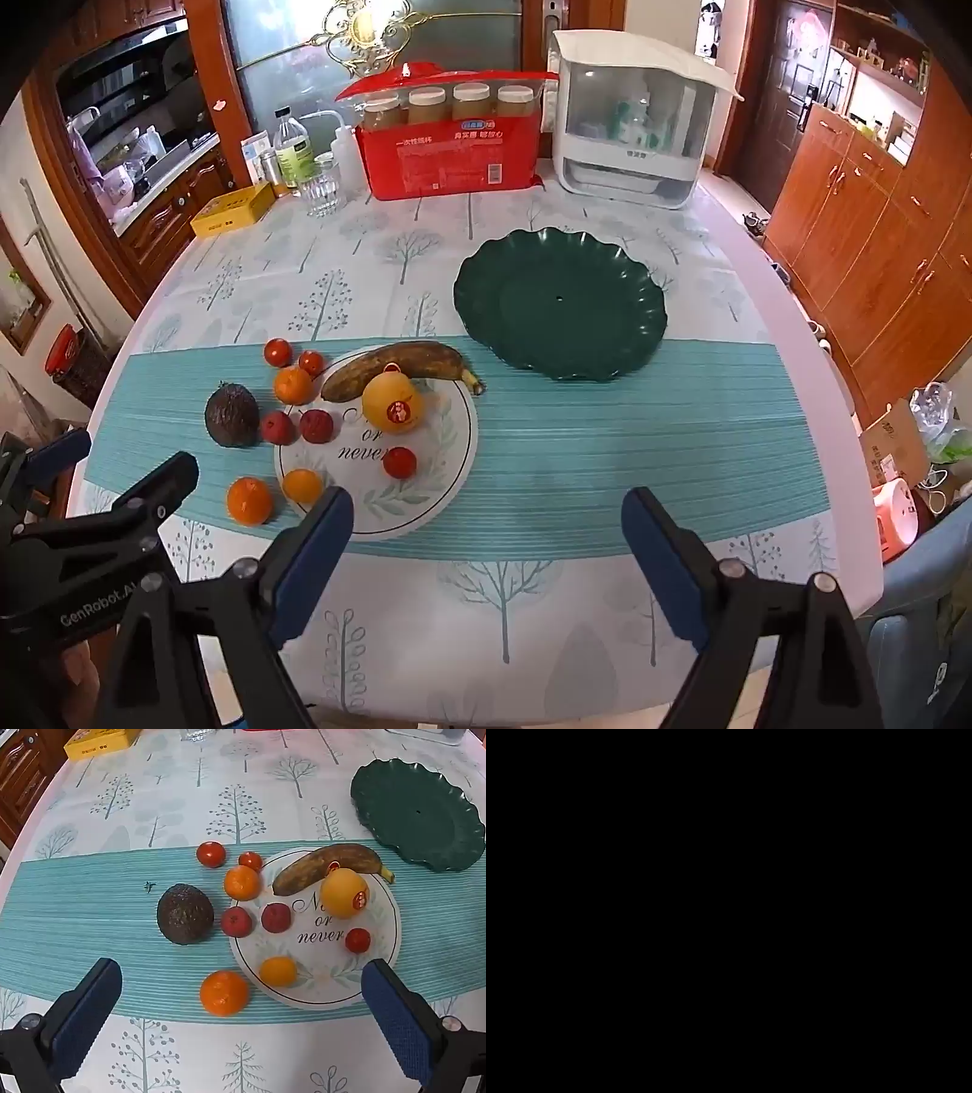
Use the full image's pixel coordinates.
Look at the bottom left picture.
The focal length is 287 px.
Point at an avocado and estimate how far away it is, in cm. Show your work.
Position in the image: (184, 912)
Edges: (185, 883), (185, 945)
Size in pixels = 945 - 883 = 62 px
Actual size ≈ 6.4 cm
Depth = focal length * actual size / size in pixels = 287 * 6.4 / 62 = 29.6 cm
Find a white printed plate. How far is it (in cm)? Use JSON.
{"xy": [321, 960], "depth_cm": 29.0}
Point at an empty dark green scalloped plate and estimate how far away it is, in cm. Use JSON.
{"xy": [418, 815], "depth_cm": 38.0}
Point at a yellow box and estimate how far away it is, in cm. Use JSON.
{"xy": [102, 736], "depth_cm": 55.2}
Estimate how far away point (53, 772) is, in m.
1.411
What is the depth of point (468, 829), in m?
0.345
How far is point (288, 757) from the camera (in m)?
0.492
